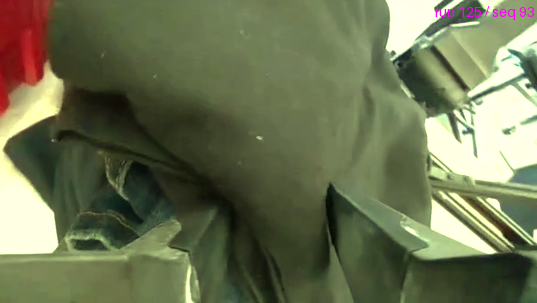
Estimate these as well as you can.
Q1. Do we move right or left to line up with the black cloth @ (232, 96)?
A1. For the black cloth @ (232, 96), it's left.

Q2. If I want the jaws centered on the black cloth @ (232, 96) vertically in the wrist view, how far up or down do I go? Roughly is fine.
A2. Approximately 4cm up.

